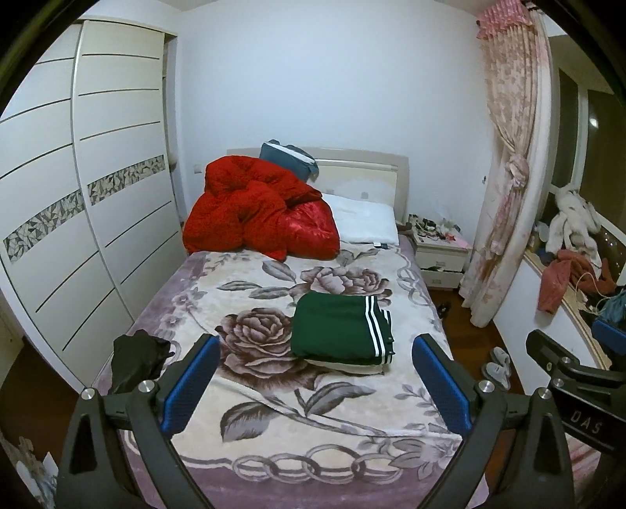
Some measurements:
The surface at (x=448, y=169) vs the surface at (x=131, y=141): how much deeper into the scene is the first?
0.45m, approximately.
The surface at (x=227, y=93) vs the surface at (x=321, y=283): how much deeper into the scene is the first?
0.27m, approximately.
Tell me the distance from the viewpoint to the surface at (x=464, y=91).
The camera is 1.21m from the surface at (x=464, y=91).
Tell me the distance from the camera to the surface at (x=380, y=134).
Its depth is about 1.52m.
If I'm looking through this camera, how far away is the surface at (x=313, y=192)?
Around 1.41m.
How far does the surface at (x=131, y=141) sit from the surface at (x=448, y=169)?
I get 2.36m.
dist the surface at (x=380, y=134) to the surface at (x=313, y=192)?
About 0.72m, straight-line.
